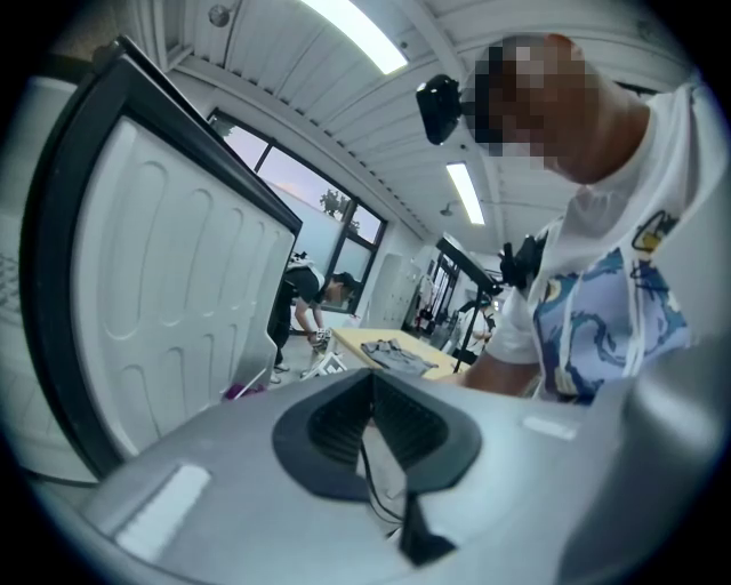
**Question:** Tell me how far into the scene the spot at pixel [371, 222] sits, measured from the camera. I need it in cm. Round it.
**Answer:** roughly 314 centimetres

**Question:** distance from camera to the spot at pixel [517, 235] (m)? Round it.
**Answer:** roughly 2.22 metres

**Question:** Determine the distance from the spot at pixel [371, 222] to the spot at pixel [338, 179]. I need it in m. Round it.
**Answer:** roughly 1.01 metres

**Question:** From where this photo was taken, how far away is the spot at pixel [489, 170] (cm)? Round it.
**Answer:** roughly 125 centimetres

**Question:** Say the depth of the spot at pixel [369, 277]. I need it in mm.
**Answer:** roughly 3309 millimetres

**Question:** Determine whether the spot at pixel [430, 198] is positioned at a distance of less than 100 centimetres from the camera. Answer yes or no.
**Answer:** no

